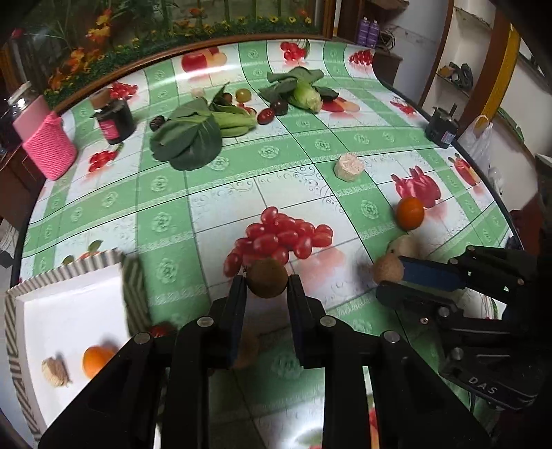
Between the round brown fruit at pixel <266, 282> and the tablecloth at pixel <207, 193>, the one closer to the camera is the round brown fruit.
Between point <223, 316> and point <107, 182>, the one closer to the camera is point <223, 316>.
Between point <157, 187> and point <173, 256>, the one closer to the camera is point <173, 256>.
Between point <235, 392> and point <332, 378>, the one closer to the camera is point <332, 378>.
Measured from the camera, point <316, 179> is 0.211 m away.
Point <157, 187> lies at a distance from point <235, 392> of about 0.205 m.
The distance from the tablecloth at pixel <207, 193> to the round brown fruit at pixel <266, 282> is 0.122 m.
